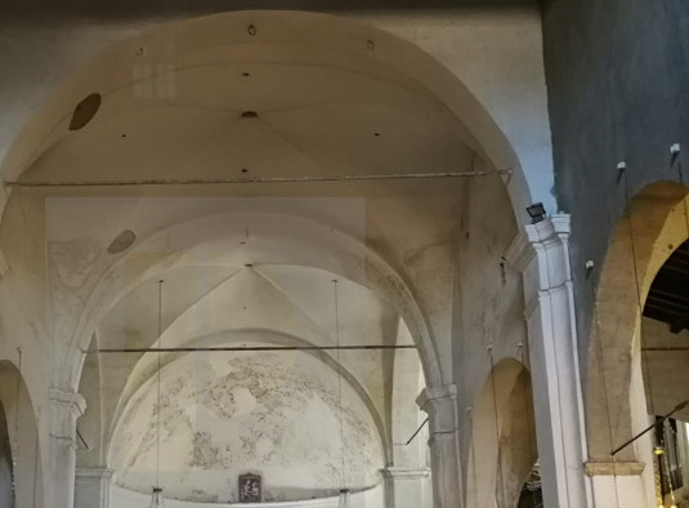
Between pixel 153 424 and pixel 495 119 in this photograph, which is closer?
pixel 495 119

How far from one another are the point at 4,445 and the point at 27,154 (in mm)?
7993

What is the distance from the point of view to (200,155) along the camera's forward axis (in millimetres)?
17375

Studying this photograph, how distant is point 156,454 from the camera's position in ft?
89.8

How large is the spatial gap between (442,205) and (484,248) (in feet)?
6.46

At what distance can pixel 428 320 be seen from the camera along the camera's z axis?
60.7ft

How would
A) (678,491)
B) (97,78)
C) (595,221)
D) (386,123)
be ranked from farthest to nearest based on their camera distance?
(678,491) → (386,123) → (97,78) → (595,221)

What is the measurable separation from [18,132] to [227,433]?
54.7 feet

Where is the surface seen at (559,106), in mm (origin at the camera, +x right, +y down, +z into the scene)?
(2293, -1576, 12638)

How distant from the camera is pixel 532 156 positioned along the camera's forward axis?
1272 cm

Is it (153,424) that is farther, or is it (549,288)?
(153,424)

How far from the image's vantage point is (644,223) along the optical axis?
10.5 meters

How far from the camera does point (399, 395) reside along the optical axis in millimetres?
24660

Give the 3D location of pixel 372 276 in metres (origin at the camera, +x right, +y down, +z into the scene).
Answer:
(0.47, 0.39, 19.35)

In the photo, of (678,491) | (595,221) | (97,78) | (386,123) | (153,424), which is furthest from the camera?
(153,424)

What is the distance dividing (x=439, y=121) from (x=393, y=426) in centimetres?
1029

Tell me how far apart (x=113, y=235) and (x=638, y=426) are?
968 centimetres

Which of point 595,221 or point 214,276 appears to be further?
point 214,276

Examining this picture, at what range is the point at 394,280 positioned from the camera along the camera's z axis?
18.9 metres

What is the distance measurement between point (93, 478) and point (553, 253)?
14.7 m

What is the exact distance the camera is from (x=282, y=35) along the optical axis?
1393 cm

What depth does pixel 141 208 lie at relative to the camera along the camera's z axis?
18192 millimetres

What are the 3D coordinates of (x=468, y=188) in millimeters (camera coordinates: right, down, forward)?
(1825, -959, 17286)
